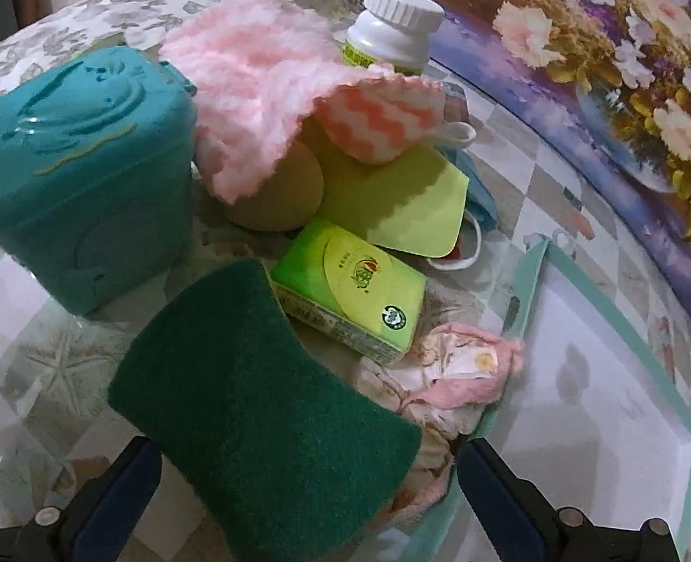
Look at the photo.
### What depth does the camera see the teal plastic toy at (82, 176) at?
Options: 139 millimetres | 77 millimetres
77 millimetres

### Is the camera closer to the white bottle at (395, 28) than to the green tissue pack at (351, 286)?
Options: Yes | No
No

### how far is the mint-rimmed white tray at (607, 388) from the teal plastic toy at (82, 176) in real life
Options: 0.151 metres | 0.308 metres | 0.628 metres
0.308 metres

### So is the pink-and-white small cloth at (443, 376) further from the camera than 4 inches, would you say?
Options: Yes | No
Yes

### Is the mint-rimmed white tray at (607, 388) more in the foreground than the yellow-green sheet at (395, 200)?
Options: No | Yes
No

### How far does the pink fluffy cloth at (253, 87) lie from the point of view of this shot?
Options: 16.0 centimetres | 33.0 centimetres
16.0 centimetres

